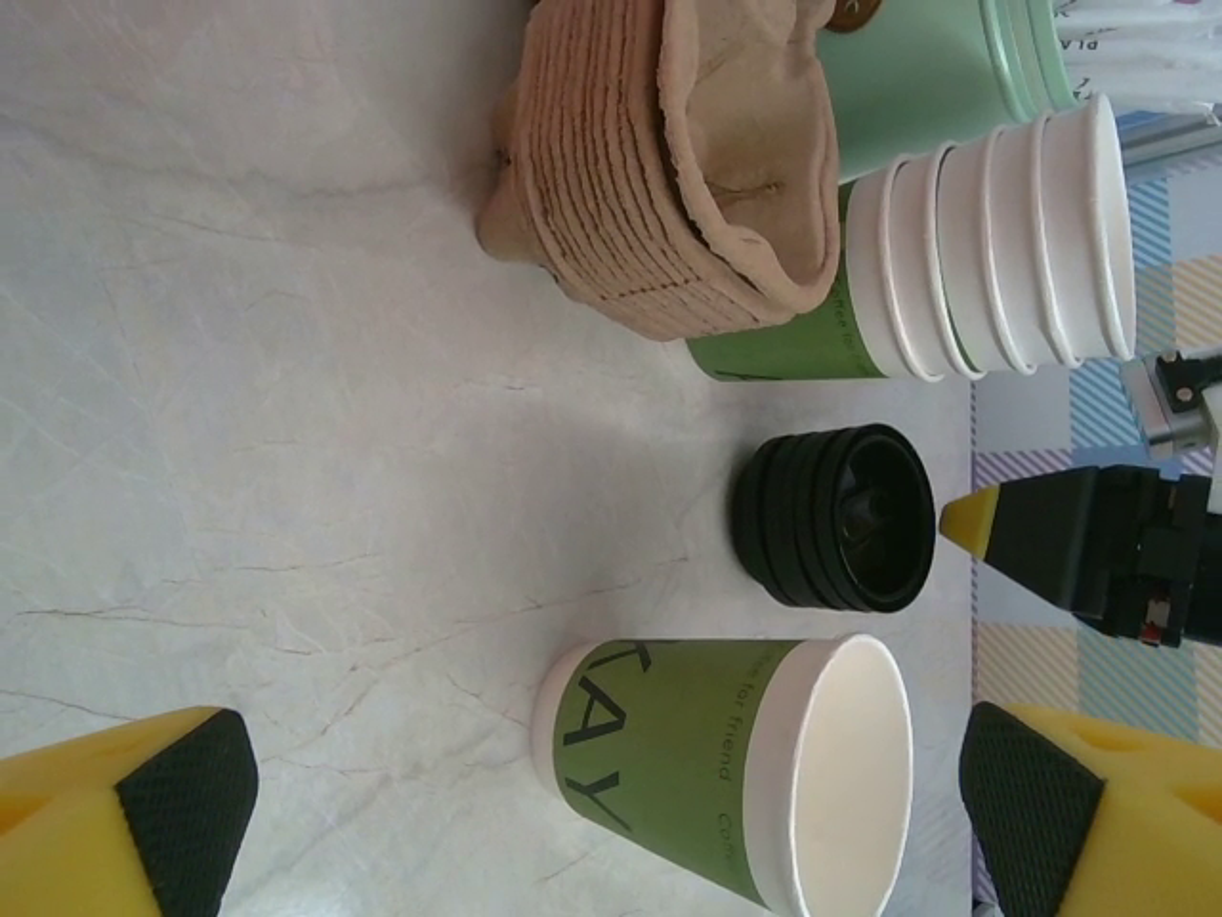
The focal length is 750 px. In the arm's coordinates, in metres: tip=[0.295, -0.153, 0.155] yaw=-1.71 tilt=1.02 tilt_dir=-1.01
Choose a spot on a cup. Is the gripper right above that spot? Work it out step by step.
Cup: at (726, 784)
Spot straight below the gripper: (157, 658)
Gap right in the image ~ 0.111 m
Gap up in the image ~ -0.039 m
Image right, in the arm's axes = (cos(yaw), sin(yaw)) = (cos(-1.71), sin(-1.71)) = (-0.139, -0.990)
Image up, in the arm's axes = (-sin(yaw), cos(yaw)) = (0.990, -0.139)
Move = gap right * image right + gap up * image up = 0.111 * (-0.139, -0.990) + (-0.039) * (0.990, -0.139) = (-0.054, -0.104) m
Target = tip + move = (0.295, -0.153) + (-0.054, -0.104) = (0.241, -0.257) m
Distance to move = sqrt((-0.054)**2 + (-0.104)**2) = 0.117 m
Lined up (within 0.02 m)? 0.117 >= 0.02, so no
